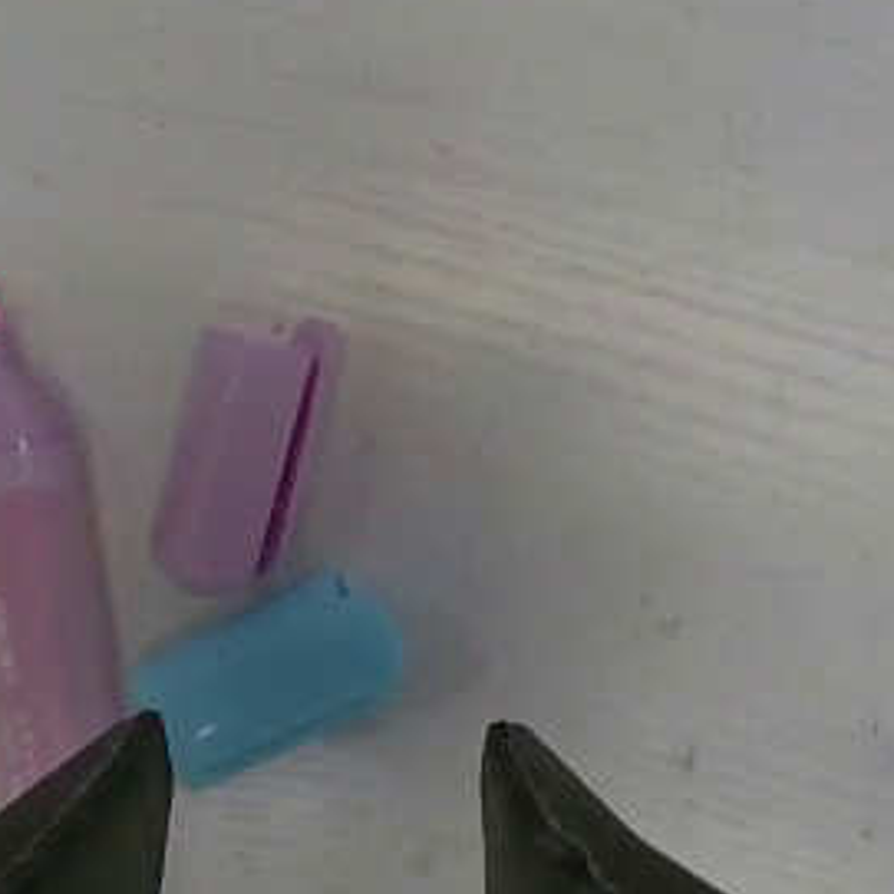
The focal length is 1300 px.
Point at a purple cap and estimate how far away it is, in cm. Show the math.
Position in the image: (262, 387)
Edge pixels: (205, 592), (274, 337)
Apparent span = sqrt((274 - 205)^2 + (592 - 337)^2) = 264 px
Physical span: about 4.0 cm
Depth = focal length * physical span / apparent span = 1300 * 4.0 / 264 = 19.7 cm
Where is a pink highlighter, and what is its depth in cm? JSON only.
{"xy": [4, 453], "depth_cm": 20.8}
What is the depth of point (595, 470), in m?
0.21
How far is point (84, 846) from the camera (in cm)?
10.7
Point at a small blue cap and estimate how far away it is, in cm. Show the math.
Position in the image: (285, 671)
Edge pixels: (240, 614), (300, 742)
Apparent span = sqrt((300 - 240)^2 + (742 - 614)^2) = 141 px
Physical span: about 2.3 cm
Depth = focal length * physical span / apparent span = 1300 * 2.3 / 141 = 21.2 cm
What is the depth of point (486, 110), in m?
0.20
